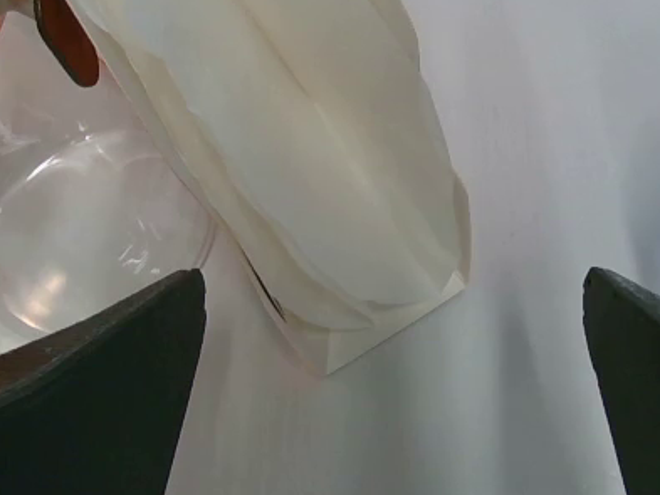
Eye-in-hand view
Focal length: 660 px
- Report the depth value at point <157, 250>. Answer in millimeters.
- 241 mm
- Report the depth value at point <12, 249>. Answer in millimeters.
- 248 mm
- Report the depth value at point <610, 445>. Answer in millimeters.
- 193 mm
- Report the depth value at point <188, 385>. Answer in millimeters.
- 146 mm
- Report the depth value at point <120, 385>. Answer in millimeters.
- 111 mm
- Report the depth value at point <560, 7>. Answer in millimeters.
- 266 mm
